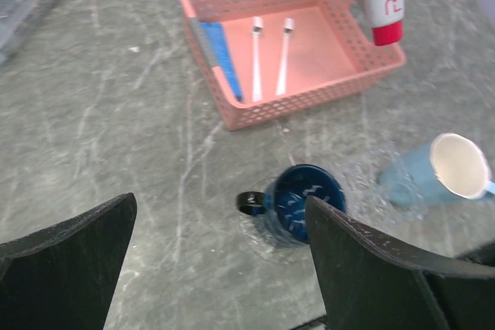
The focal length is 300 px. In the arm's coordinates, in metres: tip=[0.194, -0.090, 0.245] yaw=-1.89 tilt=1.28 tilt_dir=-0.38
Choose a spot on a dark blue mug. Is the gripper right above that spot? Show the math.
Dark blue mug: at (305, 180)
Going straight down, the gripper lands at: (183, 251)
Gap right in the picture ≈ 0.139 m
Gap up in the picture ≈ 0.084 m
Picture right, in the arm's axes = (cos(yaw), sin(yaw)) = (cos(-1.89), sin(-1.89)) = (-0.314, -0.949)
Picture up, in the arm's axes = (-sin(yaw), cos(yaw)) = (0.949, -0.314)
Move = gap right * picture right + gap up * picture up = 0.139 * (-0.314, -0.949) + 0.084 * (0.949, -0.314) = (0.036, -0.158) m
Target = tip + move = (0.194, -0.090) + (0.036, -0.158) = (0.230, -0.248) m
Length of the move = sqrt(0.036^2 + (-0.158)^2) = 0.162 m
Lined up (within 0.02 m)? 0.162 >= 0.02, so no
